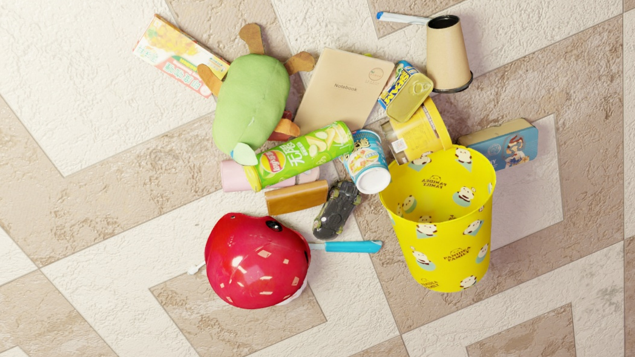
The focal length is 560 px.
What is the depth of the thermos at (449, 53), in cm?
106.0
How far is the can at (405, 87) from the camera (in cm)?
108.6
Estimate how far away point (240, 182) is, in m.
1.10
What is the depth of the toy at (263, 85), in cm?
99.6
